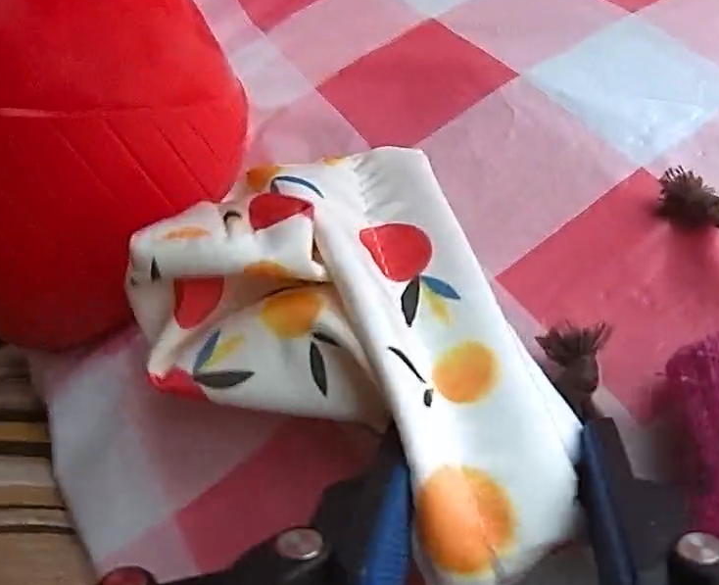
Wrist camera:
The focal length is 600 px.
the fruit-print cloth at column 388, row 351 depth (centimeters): 11.2
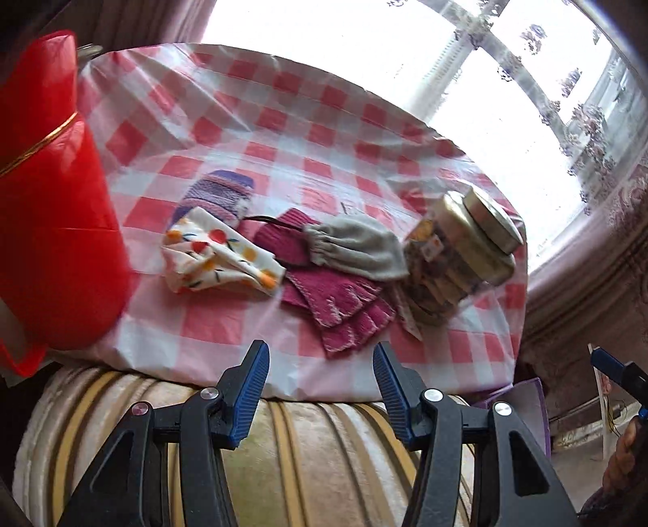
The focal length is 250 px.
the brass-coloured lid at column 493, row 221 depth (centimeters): 21.5
